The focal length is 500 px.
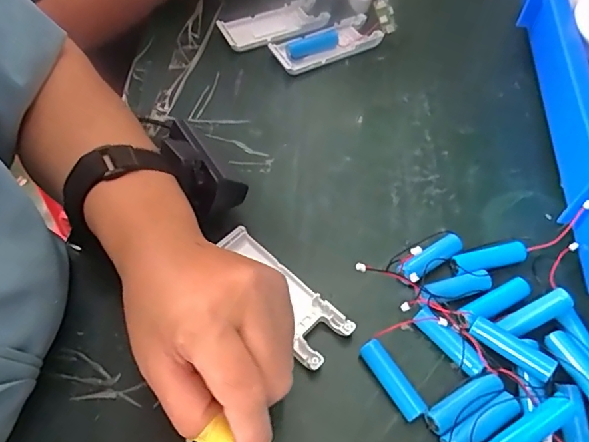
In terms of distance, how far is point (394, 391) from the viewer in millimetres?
289

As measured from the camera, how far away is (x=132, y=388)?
0.970 feet

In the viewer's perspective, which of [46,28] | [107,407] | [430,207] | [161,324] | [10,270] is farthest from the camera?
[430,207]

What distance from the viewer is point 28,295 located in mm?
269

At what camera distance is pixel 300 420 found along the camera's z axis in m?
0.290

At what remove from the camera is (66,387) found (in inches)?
11.62

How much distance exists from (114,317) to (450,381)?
0.215 meters

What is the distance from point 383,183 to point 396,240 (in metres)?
0.052

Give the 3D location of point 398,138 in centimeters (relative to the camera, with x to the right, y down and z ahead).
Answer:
(8.6, -6.9, 40.9)

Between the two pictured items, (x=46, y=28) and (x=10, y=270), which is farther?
(x=46, y=28)

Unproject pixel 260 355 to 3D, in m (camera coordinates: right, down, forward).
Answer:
(-0.015, 0.060, 0.221)

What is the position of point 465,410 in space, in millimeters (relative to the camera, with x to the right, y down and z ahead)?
(97, 108, 283)

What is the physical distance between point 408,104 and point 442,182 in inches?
3.36

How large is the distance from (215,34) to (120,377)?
1.060ft

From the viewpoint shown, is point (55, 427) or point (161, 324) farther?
point (55, 427)

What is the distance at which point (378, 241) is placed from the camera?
0.354m

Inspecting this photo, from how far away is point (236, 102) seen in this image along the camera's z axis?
0.429 meters

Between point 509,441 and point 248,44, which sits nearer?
point 509,441

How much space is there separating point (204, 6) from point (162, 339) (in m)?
0.382

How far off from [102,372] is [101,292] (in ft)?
0.169

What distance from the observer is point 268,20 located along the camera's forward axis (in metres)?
0.478

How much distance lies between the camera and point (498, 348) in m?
0.298

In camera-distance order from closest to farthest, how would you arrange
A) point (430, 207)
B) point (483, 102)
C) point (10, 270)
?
point (10, 270)
point (430, 207)
point (483, 102)
